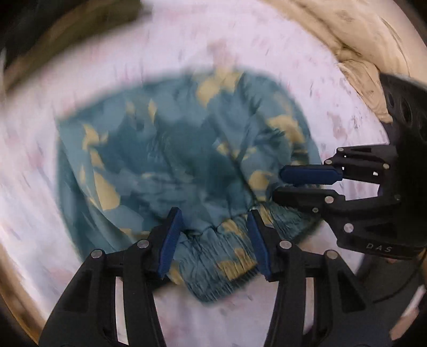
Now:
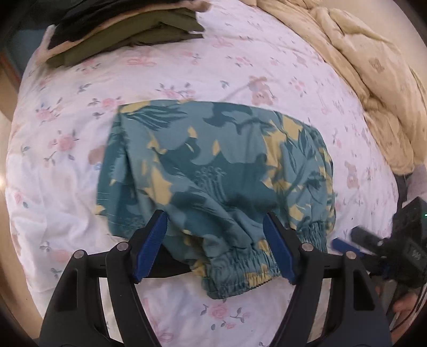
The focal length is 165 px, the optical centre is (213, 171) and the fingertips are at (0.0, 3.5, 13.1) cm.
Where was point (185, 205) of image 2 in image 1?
[135, 201]
